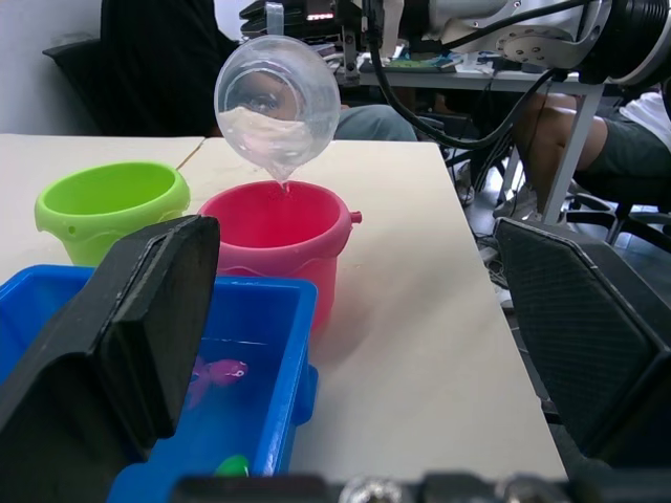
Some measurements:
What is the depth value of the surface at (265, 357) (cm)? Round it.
Looks like 27 cm.
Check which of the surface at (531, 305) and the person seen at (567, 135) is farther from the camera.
The person seen at (567, 135) is further.
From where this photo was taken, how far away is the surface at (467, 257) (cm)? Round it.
The depth is 40 cm.
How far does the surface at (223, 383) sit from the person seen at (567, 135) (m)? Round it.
The distance is about 1.21 m.
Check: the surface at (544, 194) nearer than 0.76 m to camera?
No
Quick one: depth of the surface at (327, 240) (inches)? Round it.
Its depth is about 11 in.
